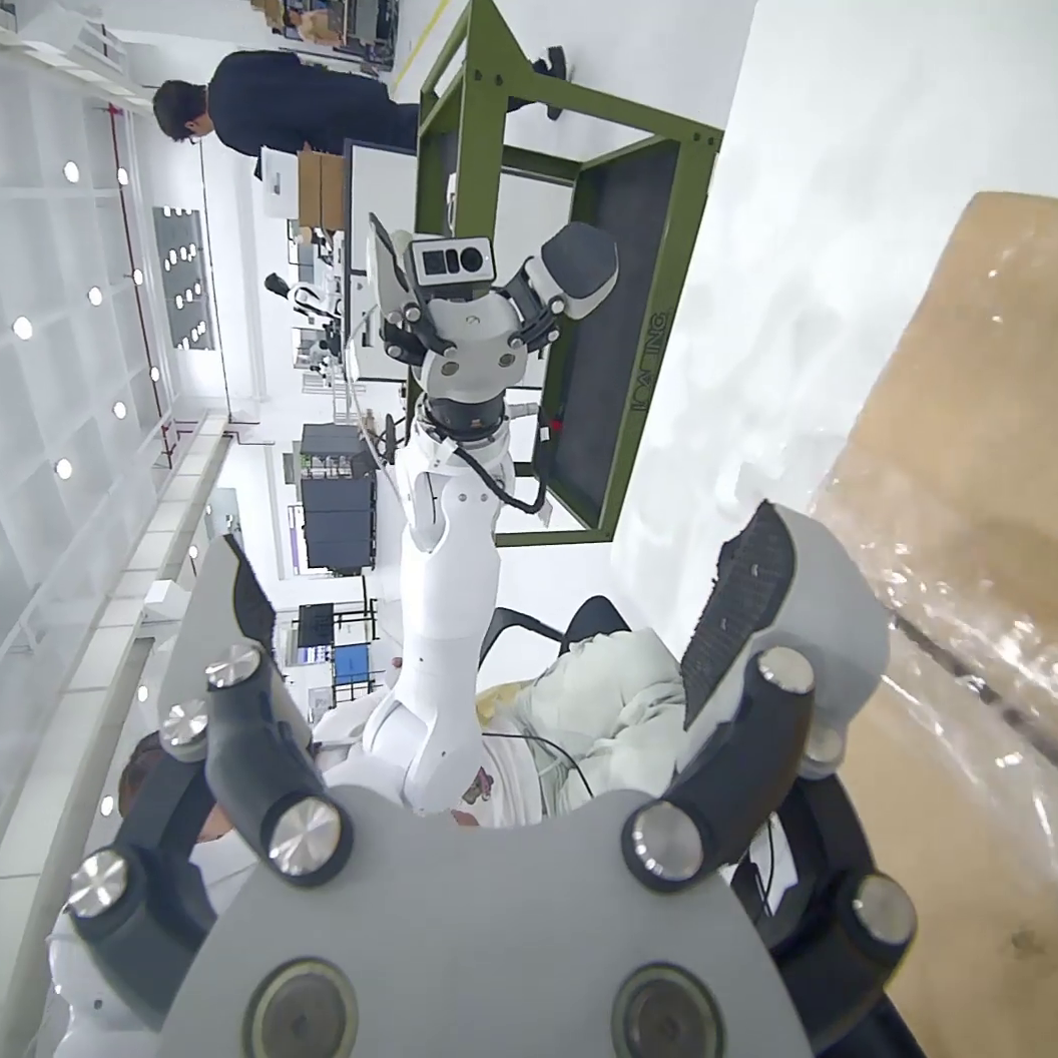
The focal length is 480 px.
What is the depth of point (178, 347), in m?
6.137
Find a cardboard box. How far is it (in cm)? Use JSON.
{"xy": [324, 203], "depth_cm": 136.5}
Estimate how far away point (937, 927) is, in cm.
13.7
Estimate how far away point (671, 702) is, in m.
0.695
